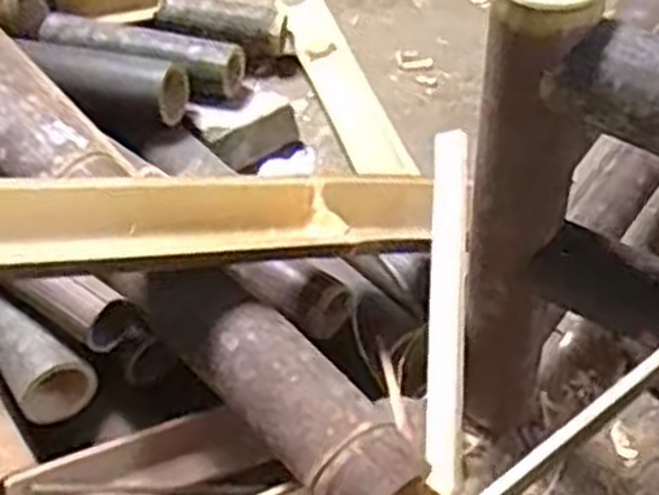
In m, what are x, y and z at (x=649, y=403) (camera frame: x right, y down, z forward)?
(0.303, 0.148, 0.880)

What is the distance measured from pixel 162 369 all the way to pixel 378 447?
244mm

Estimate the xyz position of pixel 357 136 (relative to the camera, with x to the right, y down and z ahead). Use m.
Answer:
(0.035, -0.139, 1.171)

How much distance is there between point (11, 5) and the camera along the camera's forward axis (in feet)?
3.768

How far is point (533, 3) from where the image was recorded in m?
0.545

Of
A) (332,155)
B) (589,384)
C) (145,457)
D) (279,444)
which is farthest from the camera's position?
(332,155)

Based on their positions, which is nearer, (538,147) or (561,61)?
(561,61)

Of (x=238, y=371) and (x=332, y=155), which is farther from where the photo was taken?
(x=332, y=155)

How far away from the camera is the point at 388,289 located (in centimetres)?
92.2

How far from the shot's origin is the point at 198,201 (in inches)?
31.17

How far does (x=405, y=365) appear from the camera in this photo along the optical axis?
0.839 metres

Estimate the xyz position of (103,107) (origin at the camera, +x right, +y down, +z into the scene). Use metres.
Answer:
(-0.249, -0.154, 1.036)

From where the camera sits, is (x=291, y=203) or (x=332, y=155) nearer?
(x=291, y=203)

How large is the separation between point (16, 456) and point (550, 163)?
48.2 cm

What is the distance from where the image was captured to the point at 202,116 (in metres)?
1.105

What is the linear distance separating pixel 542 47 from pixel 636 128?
74 millimetres

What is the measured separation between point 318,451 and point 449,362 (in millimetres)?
146

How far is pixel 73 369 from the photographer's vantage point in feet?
2.595

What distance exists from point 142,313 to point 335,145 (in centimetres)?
45.1

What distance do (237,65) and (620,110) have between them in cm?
64.1

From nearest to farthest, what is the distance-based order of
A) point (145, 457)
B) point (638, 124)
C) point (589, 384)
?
point (638, 124) → point (145, 457) → point (589, 384)

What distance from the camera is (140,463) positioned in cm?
79.1

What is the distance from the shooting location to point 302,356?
73.0cm
